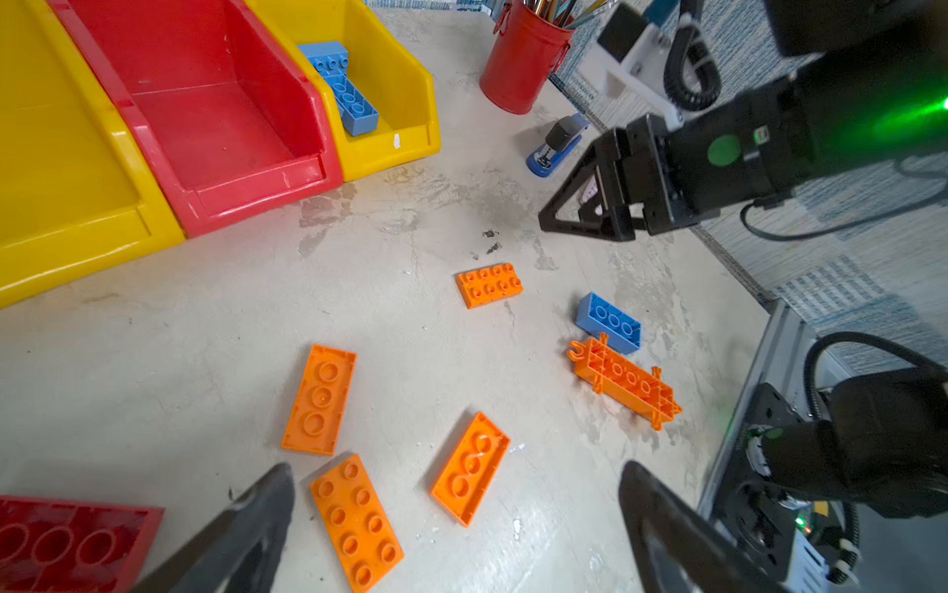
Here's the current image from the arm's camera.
Which side of the blue brick seen at column 600, row 317, right or left from the camera's view, can a gripper come in from sideways with no risk of bumping the orange brick seen at column 311, row 435?
right

Suppose the orange lego seen at column 459, row 488 stays put and the orange brick seen at column 311, row 435 is blown away from it. Would the orange brick seen at column 311, row 435 drift to the right in the photo?
no

Printing this photo line by line beginning at the top, would the orange lego seen at column 459, row 488 start printing earlier than the blue brick seen at column 600, row 317?
no

If the blue brick seen at column 600, row 317 were picked up and set down right beside the orange brick seen at column 311, row 435, would it have moved mostly away from the camera or toward the camera?
toward the camera

Would an on-camera flash light the blue brick seen at column 600, row 317 more strongly than the orange lego seen at column 459, row 488?
no

Is the statement 'the blue brick seen at column 600, row 317 is to the right of the gripper, as the camera sees it' true or false?
true

